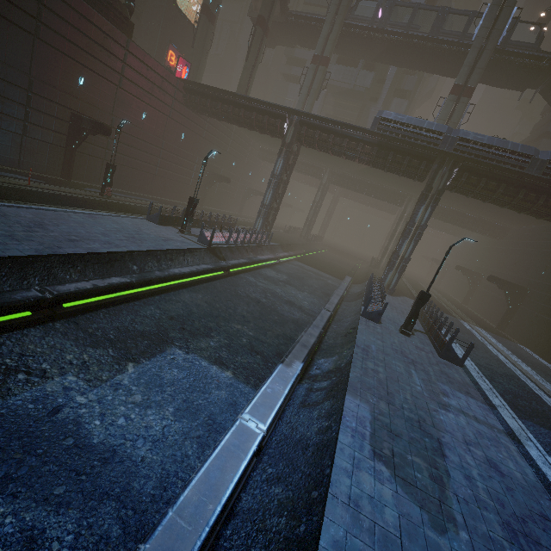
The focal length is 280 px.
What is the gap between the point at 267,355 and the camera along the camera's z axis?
9977 millimetres

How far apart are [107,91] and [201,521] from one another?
28943 mm

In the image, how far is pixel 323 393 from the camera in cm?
830

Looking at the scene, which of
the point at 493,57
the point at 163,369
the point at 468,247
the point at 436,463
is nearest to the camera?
the point at 436,463

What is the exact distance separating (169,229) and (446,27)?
224 ft

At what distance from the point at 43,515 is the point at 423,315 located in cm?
2009

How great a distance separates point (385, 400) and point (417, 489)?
8.68 ft

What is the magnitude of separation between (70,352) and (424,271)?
83.0 meters

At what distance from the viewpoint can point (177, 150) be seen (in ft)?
102

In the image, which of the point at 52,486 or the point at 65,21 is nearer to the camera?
the point at 52,486

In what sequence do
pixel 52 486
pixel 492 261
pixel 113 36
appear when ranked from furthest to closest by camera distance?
pixel 492 261 > pixel 113 36 > pixel 52 486

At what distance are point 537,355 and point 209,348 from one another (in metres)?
28.1

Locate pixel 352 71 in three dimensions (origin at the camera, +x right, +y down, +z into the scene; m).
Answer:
(11.81, -31.20, 42.22)

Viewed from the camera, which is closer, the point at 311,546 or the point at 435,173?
the point at 311,546

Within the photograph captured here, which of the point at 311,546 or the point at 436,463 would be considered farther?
the point at 436,463

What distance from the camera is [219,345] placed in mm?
9438

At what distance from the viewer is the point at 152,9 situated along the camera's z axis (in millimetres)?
34469

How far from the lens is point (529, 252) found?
30.4 meters

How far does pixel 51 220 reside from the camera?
1185 cm

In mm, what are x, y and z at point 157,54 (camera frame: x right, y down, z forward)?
(-15173, -28305, 35312)

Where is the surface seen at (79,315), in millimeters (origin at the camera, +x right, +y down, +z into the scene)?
(-5893, 1205, 8289)

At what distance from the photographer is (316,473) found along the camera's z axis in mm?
5230

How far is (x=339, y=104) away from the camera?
152 feet
